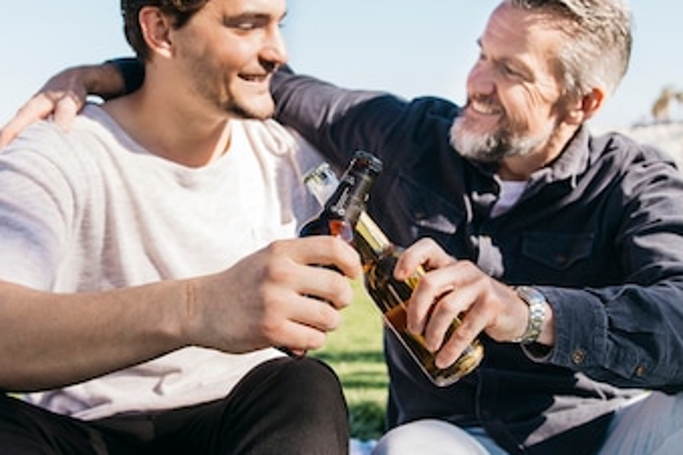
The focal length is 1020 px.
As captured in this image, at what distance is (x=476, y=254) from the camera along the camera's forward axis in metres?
3.33

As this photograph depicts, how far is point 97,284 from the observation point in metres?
2.95

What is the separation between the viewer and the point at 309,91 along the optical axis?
3833 mm

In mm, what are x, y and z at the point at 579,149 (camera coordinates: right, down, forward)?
(786, -257, 3350)

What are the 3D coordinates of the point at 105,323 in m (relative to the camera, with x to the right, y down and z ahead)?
(-0.54, 0.22, 2.33)

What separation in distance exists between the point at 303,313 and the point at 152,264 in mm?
914

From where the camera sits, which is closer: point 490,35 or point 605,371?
point 605,371

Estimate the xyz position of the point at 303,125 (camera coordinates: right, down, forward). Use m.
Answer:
(-0.14, -0.38, 3.75)

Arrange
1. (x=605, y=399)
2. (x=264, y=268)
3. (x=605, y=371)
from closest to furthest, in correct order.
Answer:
(x=264, y=268), (x=605, y=371), (x=605, y=399)

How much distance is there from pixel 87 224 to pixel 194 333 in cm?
78

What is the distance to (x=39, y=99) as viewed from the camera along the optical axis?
3.18 m

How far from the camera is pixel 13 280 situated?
8.26 feet

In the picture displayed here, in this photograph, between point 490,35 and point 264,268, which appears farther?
point 490,35

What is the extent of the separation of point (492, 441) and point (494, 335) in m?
0.61

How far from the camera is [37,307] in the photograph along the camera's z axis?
2362mm

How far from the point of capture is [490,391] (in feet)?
10.3

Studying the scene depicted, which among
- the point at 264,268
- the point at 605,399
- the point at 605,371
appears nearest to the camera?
the point at 264,268

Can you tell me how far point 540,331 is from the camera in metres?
2.72

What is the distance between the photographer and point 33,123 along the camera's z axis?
3.05 meters

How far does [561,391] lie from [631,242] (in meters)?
0.52

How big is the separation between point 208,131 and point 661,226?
4.65 feet

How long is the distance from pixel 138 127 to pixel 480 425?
4.67 ft

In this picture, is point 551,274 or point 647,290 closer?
point 647,290
